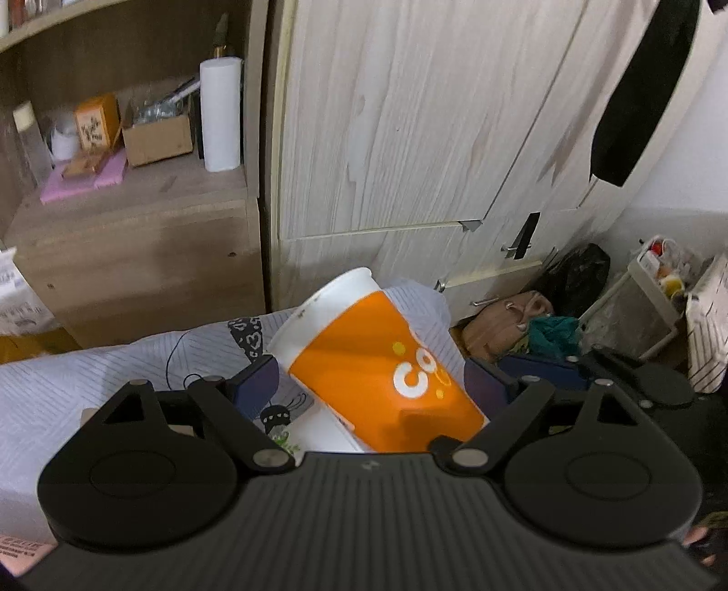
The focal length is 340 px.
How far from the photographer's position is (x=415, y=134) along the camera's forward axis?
1.347 ft

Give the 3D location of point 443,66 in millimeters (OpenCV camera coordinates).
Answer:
(90, -255, 337)

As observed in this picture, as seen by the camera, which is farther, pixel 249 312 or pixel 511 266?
pixel 511 266

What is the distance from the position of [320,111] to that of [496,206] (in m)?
0.40

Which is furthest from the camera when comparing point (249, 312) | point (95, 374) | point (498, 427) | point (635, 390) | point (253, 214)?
point (249, 312)

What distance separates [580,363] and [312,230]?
39.7 centimetres

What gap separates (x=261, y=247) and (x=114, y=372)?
368mm

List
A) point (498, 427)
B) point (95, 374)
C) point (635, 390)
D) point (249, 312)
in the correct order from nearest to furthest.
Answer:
1. point (498, 427)
2. point (635, 390)
3. point (95, 374)
4. point (249, 312)

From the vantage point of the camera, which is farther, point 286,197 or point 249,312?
point 249,312

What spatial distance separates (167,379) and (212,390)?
6.29 inches

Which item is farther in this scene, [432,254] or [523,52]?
[432,254]

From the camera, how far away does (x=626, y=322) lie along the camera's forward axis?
0.70 m

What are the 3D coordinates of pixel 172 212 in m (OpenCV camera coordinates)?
(-0.277, -0.097, 0.418)

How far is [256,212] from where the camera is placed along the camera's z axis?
47.2 centimetres

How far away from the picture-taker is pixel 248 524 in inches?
1.62

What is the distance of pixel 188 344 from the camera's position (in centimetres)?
22.9

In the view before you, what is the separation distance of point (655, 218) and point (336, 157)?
1090 mm

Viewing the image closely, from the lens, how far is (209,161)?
1.520 ft

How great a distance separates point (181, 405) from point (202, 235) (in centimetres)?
43.9

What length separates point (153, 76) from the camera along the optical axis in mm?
460

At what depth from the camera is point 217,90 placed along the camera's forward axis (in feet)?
1.23

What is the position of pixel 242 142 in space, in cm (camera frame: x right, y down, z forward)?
(-19.1, -21.2, 46.3)

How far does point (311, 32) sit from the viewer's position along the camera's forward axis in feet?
0.86
